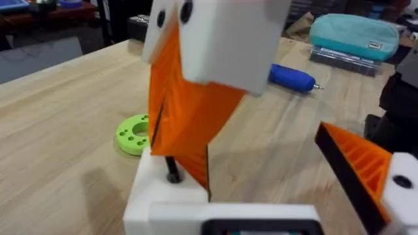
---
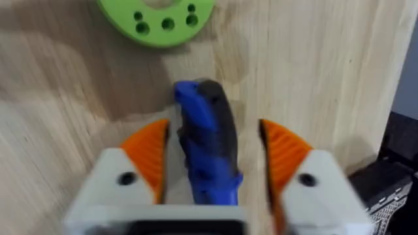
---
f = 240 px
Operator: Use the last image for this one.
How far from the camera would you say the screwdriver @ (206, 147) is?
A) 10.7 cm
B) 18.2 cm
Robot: B)
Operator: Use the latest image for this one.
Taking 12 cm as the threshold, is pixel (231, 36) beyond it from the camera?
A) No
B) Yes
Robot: B)
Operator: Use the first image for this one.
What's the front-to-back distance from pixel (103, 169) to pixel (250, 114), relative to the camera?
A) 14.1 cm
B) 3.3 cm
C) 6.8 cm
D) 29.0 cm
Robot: A)
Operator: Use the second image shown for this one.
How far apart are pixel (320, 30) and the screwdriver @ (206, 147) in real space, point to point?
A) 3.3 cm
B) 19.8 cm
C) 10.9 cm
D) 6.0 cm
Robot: B)
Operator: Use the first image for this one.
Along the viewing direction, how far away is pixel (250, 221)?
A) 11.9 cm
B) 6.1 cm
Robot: A)
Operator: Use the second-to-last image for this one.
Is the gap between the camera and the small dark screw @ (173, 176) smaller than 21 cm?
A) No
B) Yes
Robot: B)
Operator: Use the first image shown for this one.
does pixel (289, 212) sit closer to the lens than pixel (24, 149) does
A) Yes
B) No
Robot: A)
